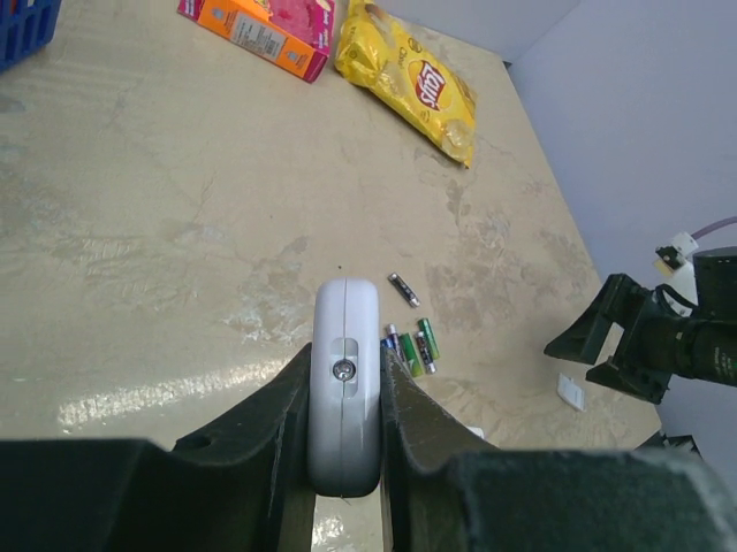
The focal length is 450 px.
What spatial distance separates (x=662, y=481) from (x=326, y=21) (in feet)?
1.859

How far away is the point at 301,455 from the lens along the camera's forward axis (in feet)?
0.322

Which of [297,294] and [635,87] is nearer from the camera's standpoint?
[297,294]

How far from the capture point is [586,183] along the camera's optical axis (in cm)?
78.3

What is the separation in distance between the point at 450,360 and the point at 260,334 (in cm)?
21.0

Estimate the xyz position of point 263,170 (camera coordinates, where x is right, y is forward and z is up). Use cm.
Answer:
(-10.8, 42.8, 10.4)

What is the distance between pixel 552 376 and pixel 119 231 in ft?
1.648

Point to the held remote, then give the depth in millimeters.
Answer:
(346, 420), 100 millimeters

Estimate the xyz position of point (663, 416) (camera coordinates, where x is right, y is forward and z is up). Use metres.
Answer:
(0.466, 0.718, -0.222)

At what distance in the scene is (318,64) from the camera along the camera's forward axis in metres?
0.487

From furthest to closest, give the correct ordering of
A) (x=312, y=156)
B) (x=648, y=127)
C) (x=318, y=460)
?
(x=648, y=127) → (x=312, y=156) → (x=318, y=460)

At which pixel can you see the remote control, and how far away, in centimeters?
(344, 391), 10.2 centimeters

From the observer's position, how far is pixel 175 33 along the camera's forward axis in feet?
1.404

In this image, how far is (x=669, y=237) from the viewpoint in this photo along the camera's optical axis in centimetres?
69.0

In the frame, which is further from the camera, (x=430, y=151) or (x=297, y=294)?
(x=430, y=151)

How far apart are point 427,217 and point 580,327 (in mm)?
212

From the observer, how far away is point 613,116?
0.742 metres

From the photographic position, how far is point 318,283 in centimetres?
41.6

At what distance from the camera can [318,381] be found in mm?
104
